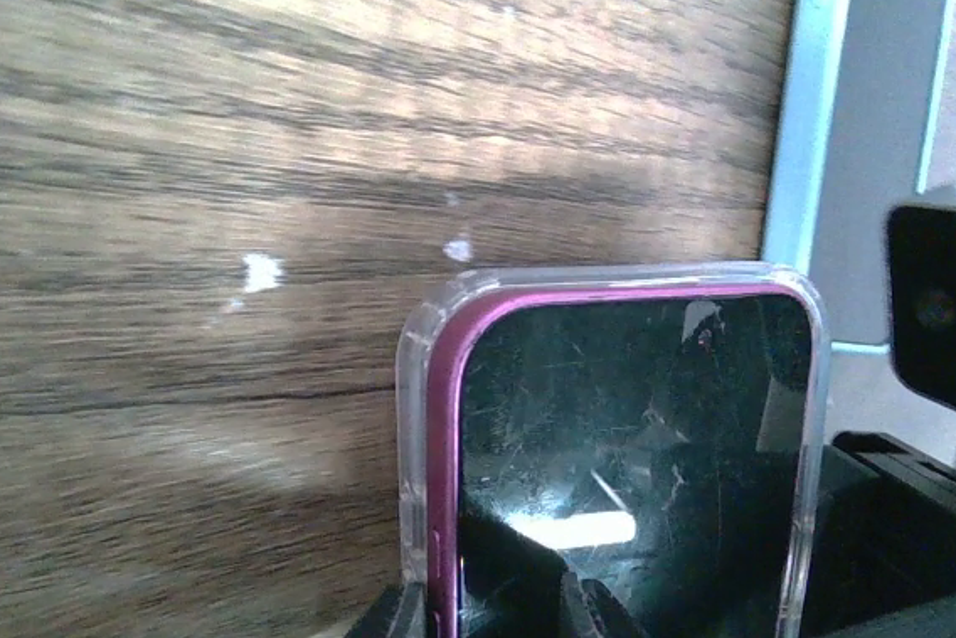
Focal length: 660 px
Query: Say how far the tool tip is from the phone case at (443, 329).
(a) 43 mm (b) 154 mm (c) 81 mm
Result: a
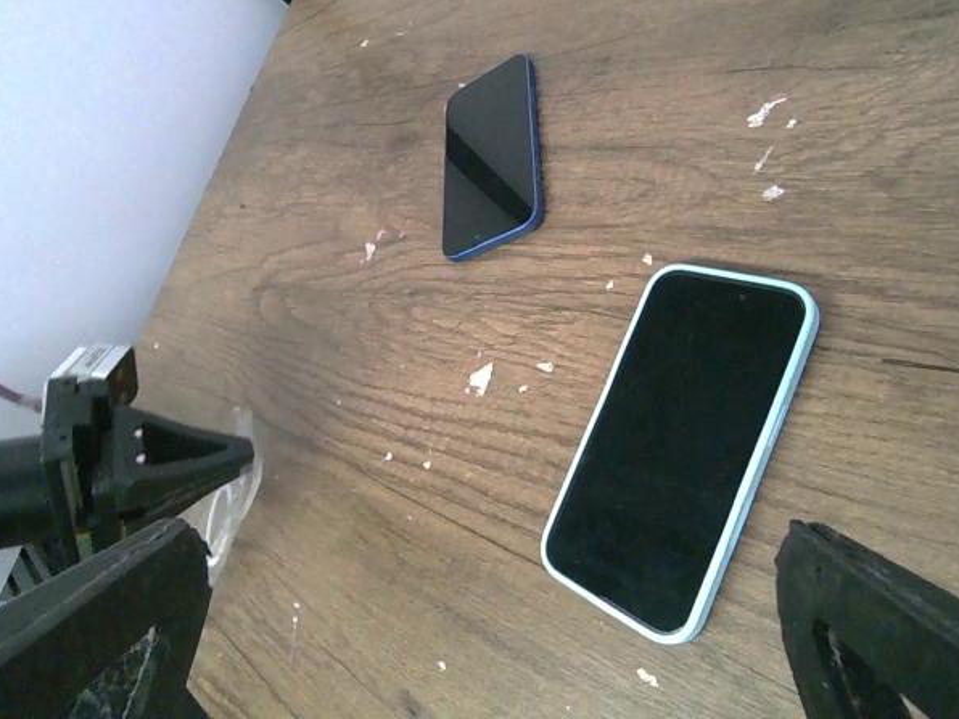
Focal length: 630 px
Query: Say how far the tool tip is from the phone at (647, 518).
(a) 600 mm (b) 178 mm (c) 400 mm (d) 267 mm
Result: b
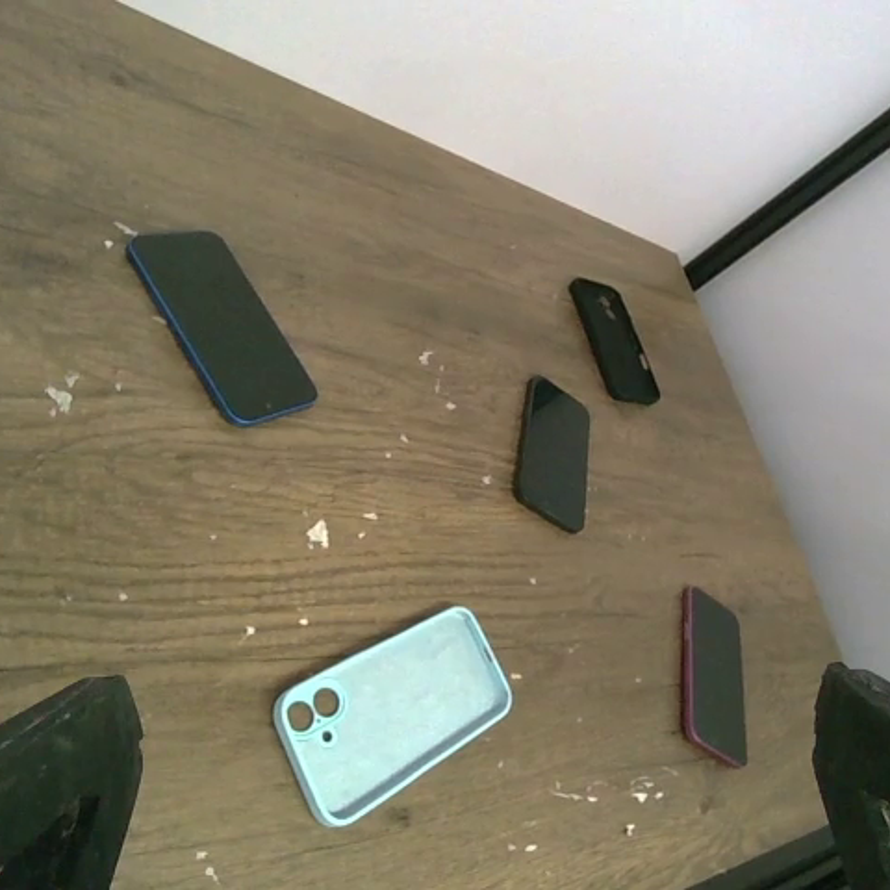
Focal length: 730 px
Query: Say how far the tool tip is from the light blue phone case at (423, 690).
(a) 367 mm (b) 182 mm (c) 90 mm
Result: a
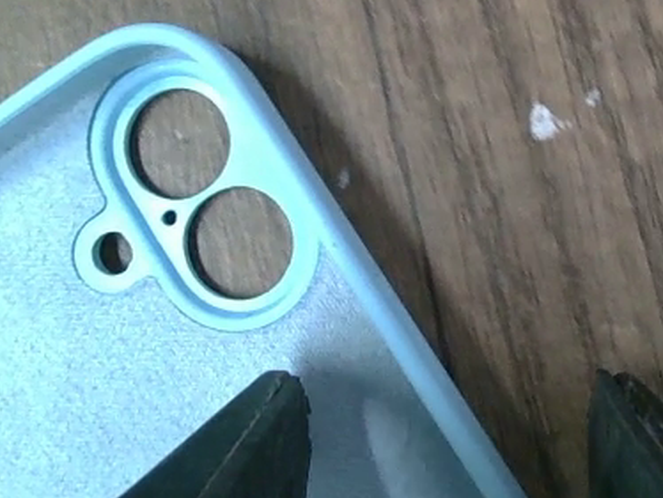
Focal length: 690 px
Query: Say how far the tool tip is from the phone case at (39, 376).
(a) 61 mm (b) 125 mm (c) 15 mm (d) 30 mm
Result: a
